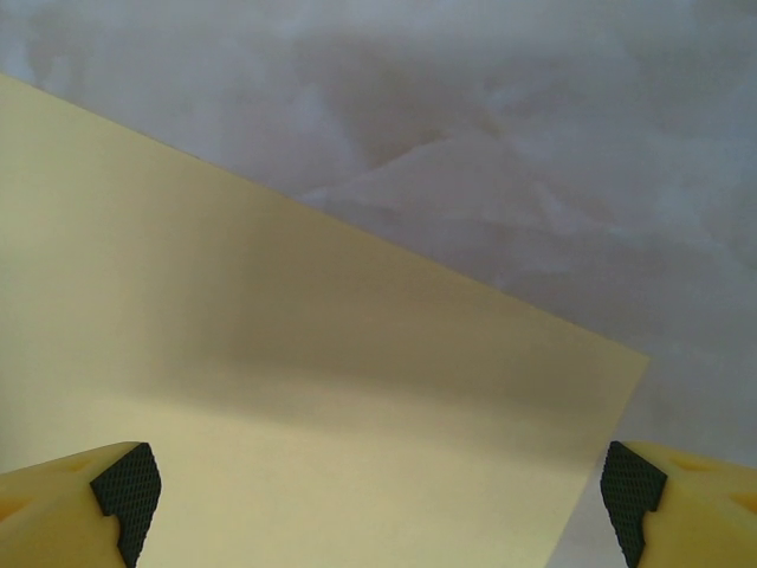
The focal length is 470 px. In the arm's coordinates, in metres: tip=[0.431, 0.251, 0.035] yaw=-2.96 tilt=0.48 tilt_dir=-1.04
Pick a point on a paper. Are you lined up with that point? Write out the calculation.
Paper: at (296, 391)
Spot straight below the gripper: (395, 434)
Error right in the picture ≈ -0.025 m
Error up in the picture ≈ 0.010 m
Picture right, in the arm's axes = (cos(yaw), sin(yaw)) = (cos(-2.96), sin(-2.96)) = (-0.984, -0.181)
Picture up, in the arm's axes = (-sin(yaw), cos(yaw)) = (0.181, -0.984)
Move = error right × picture right + error up × picture up = -0.025 × (-0.984, -0.181) + 0.010 × (0.181, -0.984) = (0.026, -0.005) m
New position = tip + move = (0.431, 0.251) + (0.026, -0.005) = (0.457, 0.246) m
Distance to move = √(0.026² + (-0.005)²) = 0.026 m
Lined up (within 0.02 m)? 0.026 ≥ 0.02, so no
